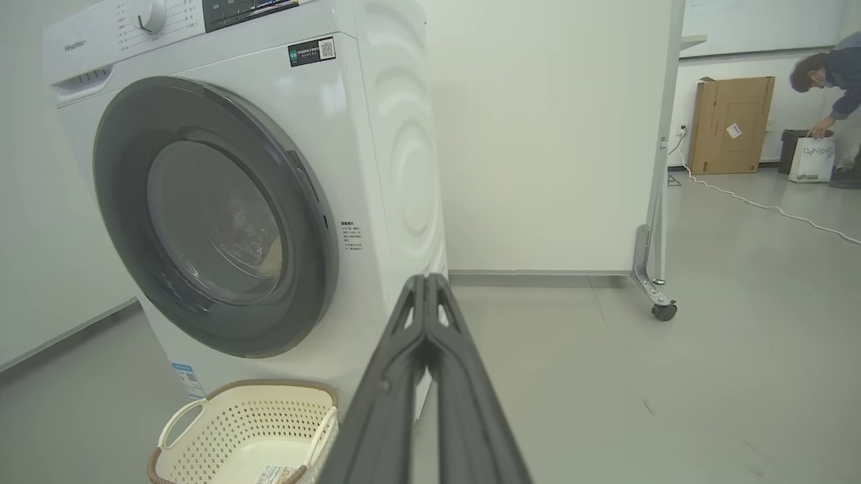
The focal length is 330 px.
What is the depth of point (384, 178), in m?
0.507
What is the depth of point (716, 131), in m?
2.396
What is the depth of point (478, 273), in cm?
117.0
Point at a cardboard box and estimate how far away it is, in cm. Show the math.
Pixel: (734, 99)
Opposite edges: (694, 120), (765, 129)
Size in the image = √((765 − 694)² + (129 − 120)²) = 72 px
True size ≈ 54.0 cm
Depth = focal length × true size ÷ size in the image = 330 × 54.0 ÷ 72 = 247.5 cm
